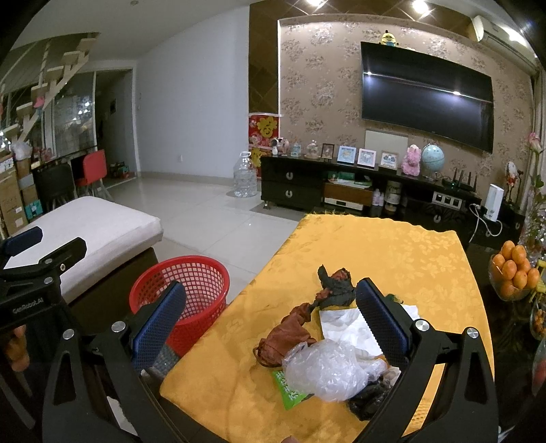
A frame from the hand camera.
How far into the scene is the dark TV cabinet @ [375, 194], counting from the camera? -> approx. 1462 millimetres
Would the green packet @ [290, 388] be farther from the viewpoint than the yellow-clothed table @ [392, 252]? Answer yes or no. -> no
i need the depth for the brown wrapper @ [283, 336] -> approx. 230 millimetres
camera to the dark crumpled wrapper @ [336, 285] distance pls -> approx. 311 millimetres
Of pixel [227, 102] and pixel [275, 280], which has the smaller depth? -> pixel [275, 280]
Guess how far pixel [170, 360] is from the lens. -> approx. 366 millimetres
Which is closer: pixel [364, 289], pixel [198, 206]? -> pixel [364, 289]
